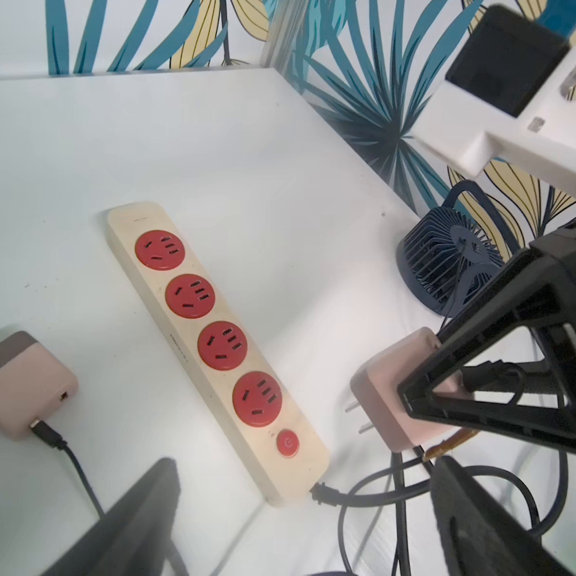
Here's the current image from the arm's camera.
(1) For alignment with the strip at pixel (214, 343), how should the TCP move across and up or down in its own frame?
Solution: 65 mm to the left, 55 mm down
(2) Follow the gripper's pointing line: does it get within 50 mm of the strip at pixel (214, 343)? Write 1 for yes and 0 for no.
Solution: 0
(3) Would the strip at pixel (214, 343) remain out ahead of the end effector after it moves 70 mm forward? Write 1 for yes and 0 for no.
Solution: 1
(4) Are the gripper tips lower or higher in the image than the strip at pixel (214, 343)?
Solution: lower
